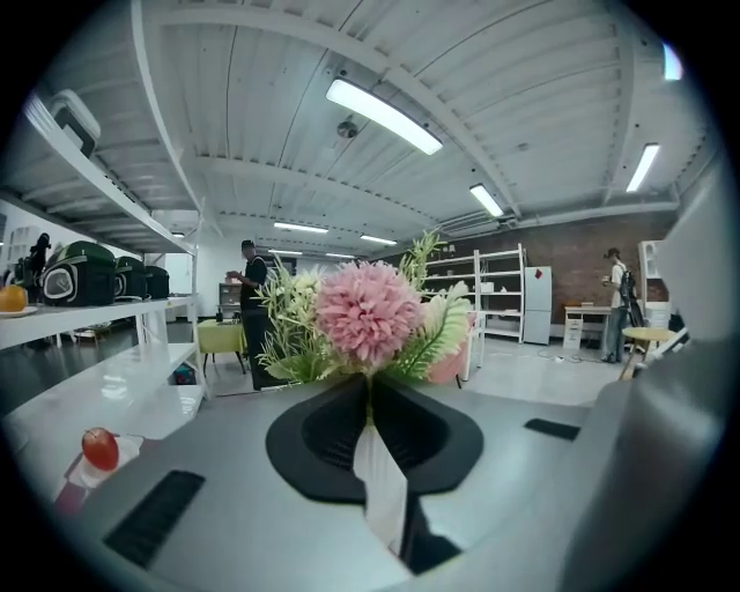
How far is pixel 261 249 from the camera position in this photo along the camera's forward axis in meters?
4.66

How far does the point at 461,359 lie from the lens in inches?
57.22

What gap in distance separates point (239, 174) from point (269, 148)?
0.59 m

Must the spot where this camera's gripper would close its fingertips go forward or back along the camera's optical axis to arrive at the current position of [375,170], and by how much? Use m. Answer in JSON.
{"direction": "forward", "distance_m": 2.244}

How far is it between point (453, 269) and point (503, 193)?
92.97 inches

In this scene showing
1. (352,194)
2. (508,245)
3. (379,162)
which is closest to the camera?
(379,162)

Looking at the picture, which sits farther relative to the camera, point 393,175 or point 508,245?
point 508,245

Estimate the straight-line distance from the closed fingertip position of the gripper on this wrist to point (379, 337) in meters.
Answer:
0.02

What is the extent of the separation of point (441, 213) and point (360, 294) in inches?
174.56

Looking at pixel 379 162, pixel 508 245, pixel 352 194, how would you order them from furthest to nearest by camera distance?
pixel 508 245
pixel 352 194
pixel 379 162

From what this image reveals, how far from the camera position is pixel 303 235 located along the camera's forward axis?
190.56 inches

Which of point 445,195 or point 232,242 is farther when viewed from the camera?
point 232,242

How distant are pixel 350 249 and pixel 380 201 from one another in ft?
7.85

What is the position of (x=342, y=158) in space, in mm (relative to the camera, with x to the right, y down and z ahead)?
(-338, -1816, 2076)

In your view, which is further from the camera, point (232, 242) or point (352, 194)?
point (232, 242)

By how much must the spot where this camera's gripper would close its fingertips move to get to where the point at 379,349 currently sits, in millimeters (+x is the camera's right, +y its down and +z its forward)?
(0, -14, 1)

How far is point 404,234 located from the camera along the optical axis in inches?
202.44

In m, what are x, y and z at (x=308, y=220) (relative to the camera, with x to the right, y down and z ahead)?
(-1.492, -1.757, 4.115)

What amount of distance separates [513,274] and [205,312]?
24.381ft

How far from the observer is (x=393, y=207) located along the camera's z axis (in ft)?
11.32

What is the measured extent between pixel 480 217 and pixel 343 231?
11.833 ft

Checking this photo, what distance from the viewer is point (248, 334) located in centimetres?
99.0

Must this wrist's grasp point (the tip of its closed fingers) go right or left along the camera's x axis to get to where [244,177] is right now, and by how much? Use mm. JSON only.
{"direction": "left", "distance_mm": 1858}

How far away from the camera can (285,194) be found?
285.5cm

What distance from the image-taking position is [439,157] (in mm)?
1965

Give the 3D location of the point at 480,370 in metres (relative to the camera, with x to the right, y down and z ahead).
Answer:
(1.548, 1.110, 2.015)

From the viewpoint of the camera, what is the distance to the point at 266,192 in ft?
8.82
